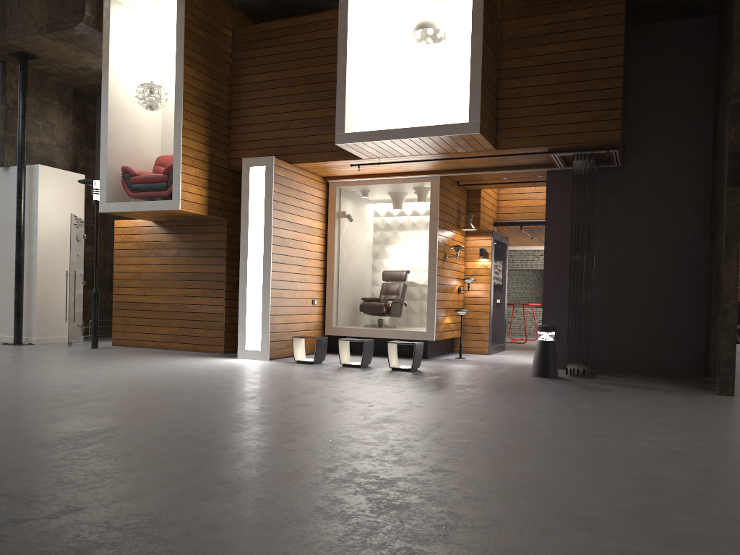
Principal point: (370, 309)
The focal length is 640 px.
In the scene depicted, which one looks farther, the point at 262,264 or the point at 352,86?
the point at 262,264

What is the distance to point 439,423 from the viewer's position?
5.06 meters

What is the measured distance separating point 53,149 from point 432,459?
1157 centimetres

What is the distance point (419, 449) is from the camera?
415 centimetres

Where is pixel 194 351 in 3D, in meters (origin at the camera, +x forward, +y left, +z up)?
(10.83, 2.98, -0.71)

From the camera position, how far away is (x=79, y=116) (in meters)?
13.0

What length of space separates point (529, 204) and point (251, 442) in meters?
10.0

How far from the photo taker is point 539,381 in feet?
26.3

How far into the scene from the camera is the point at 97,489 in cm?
311

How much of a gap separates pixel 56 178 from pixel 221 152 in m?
3.60

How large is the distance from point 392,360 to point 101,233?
26.4ft

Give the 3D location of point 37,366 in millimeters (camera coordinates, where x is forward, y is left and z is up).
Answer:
(8158, 4232, -720)

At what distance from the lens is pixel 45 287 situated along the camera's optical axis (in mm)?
11585

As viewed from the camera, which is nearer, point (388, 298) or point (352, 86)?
point (352, 86)

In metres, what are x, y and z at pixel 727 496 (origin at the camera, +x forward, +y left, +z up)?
(3.30, -1.84, -0.96)

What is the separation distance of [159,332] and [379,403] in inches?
253

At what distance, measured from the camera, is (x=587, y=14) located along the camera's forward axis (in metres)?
8.29

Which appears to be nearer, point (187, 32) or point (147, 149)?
point (187, 32)

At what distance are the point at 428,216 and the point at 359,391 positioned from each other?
6.26m

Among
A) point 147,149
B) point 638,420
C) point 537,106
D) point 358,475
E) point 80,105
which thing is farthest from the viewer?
point 80,105

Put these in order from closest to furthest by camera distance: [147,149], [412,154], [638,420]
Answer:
1. [638,420]
2. [412,154]
3. [147,149]

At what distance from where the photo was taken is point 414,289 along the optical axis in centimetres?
1236

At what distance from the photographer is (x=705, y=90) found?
354 inches
